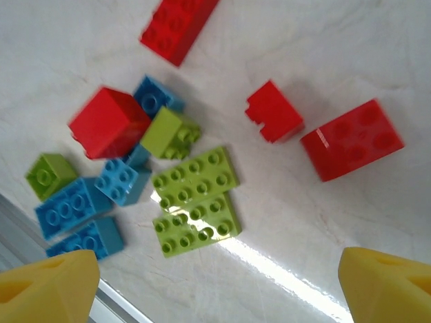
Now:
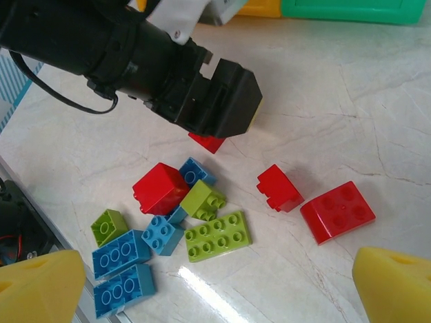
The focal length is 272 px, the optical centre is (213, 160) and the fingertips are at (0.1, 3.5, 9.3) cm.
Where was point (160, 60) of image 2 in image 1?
out of view
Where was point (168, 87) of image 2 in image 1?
out of view
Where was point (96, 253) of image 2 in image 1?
[40, 208]
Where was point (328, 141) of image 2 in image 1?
[338, 42]
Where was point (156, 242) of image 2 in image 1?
[116, 192]
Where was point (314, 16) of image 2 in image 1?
out of view
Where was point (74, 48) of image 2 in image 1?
out of view
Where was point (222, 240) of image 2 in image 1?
[202, 185]
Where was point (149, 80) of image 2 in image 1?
out of view
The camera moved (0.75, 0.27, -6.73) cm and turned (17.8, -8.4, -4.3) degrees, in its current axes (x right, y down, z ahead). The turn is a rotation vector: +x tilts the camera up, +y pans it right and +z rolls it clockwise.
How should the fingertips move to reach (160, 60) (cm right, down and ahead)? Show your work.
In image 1: out of view, so can't triangulate
Estimated depth ≈ 19.4 cm
Right of the camera = (x − centre x) × depth / focal length = (160 − 213) × 19.4 / 272 = -3.8 cm
Down from the camera = (y − centre y) × depth / focal length = (60 − 160) × 19.4 / 272 = -7.1 cm
Offset = (right, down, depth) − fingertips = (-3.8, -7.1, 19.4) − (0.1, 3.5, 9.3) = (-3.9, -10.6, 10.1) cm
Would the fingertips close on that exact spot? no
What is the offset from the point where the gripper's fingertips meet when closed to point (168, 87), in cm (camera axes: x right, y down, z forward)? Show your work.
In image 1: out of view, so can't triangulate
Estimated depth ≈ 20.9 cm
Right of the camera = (x − centre x) × depth / focal length = (168 − 213) × 20.9 / 272 = -3.5 cm
Down from the camera = (y − centre y) × depth / focal length = (87 − 160) × 20.9 / 272 = -5.6 cm
Offset = (right, down, depth) − fingertips = (-3.5, -5.6, 20.9) − (0.1, 3.5, 9.3) = (-3.6, -9.1, 11.6) cm
Would the fingertips close on that exact spot? no
